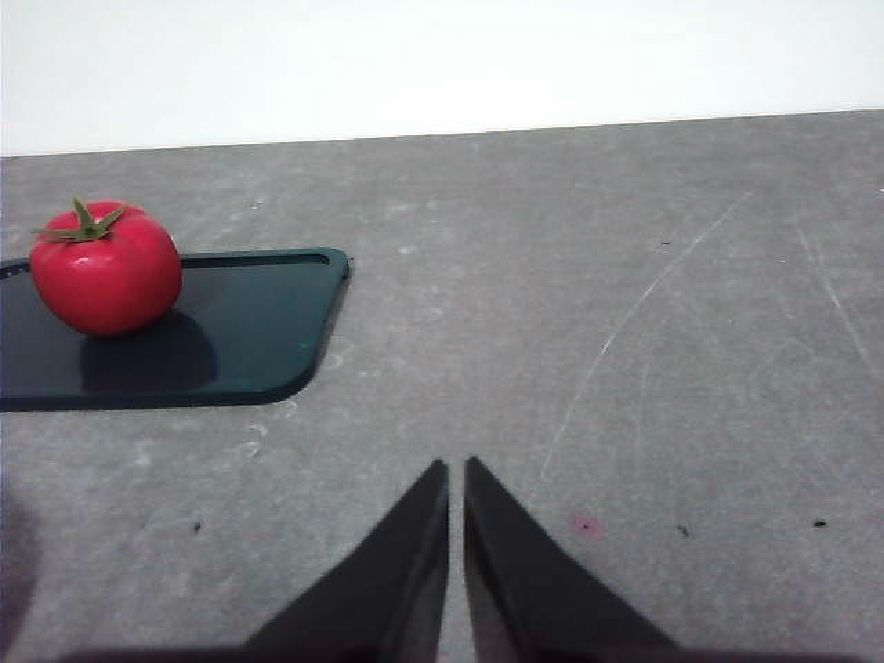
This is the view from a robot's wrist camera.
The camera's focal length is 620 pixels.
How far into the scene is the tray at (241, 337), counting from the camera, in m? The distance between the lens and the tray at (241, 337) is 0.37 m.
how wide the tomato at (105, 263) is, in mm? The tomato at (105, 263) is roughly 74 mm across.
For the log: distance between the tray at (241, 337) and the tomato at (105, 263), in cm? The real-world distance between the tray at (241, 337) and the tomato at (105, 263) is approximately 8 cm.
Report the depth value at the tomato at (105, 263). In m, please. The tomato at (105, 263) lies at roughly 0.34 m from the camera.
